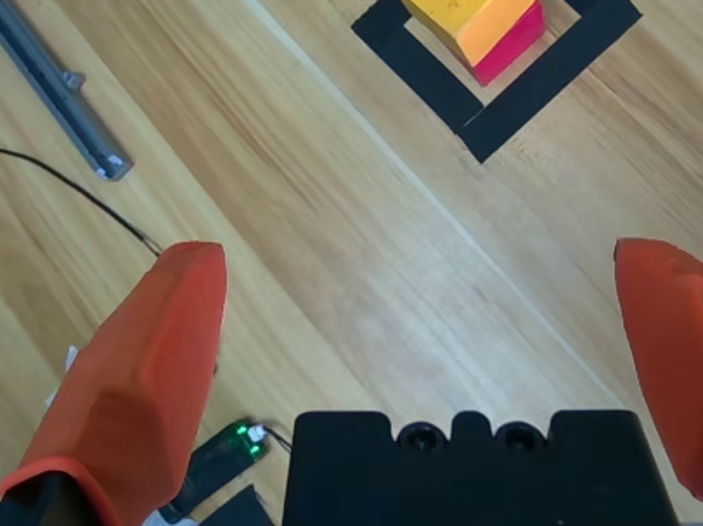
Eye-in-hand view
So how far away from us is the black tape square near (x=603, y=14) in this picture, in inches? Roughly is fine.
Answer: 12
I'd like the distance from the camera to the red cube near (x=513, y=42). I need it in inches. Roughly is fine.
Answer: 12
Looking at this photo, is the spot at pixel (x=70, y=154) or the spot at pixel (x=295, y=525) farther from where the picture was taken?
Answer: spot at pixel (x=70, y=154)
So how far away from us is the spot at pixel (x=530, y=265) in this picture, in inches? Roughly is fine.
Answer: 13
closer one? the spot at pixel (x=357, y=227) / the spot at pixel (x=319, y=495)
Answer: spot at pixel (x=319, y=495)
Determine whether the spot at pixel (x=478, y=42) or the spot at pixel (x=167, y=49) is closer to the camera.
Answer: spot at pixel (x=478, y=42)
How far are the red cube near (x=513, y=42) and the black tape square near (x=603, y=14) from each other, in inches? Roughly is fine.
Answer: 2
